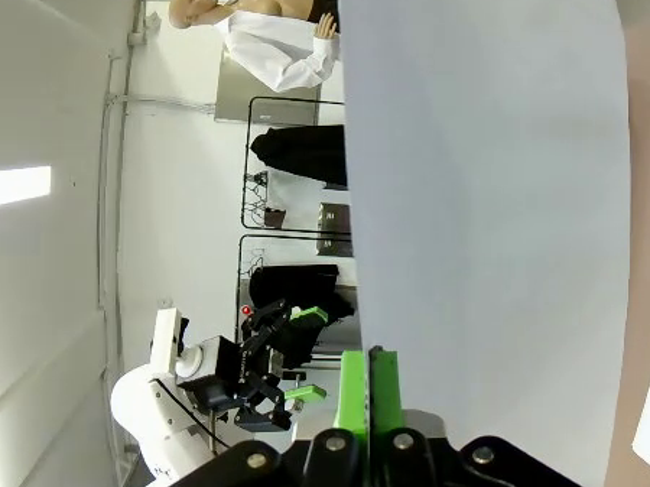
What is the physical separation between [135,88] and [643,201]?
4.302 metres

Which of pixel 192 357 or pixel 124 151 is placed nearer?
pixel 192 357

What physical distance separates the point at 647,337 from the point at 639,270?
56 millimetres

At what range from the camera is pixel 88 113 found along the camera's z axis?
3490 mm

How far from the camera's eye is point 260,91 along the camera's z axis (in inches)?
159.45

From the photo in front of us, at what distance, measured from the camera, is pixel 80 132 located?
338.3 cm

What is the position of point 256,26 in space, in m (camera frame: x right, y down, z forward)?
(-0.279, -0.842, 1.916)

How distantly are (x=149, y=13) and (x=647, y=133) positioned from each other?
4398 mm

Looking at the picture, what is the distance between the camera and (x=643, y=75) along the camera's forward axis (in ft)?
1.213

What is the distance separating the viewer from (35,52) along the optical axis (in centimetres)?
257.4

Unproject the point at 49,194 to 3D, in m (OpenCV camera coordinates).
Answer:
(-1.775, -0.299, 3.037)

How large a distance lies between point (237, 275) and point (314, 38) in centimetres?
271.5

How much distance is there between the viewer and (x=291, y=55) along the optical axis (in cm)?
192.8

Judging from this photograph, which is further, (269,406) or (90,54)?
(90,54)

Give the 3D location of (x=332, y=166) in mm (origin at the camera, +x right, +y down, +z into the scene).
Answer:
(54, -548, 3726)

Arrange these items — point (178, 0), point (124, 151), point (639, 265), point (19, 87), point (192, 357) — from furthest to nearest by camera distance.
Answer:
point (124, 151) > point (19, 87) > point (178, 0) > point (192, 357) > point (639, 265)

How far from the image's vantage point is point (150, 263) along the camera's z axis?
4.289 metres

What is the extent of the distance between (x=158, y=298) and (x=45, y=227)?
146.9cm

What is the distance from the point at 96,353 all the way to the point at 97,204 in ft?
3.955

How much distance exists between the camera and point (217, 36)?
13.139ft

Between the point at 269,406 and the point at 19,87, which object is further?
the point at 19,87

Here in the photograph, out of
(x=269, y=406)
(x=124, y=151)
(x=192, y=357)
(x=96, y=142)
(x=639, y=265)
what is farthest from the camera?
(x=124, y=151)

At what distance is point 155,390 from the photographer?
560mm
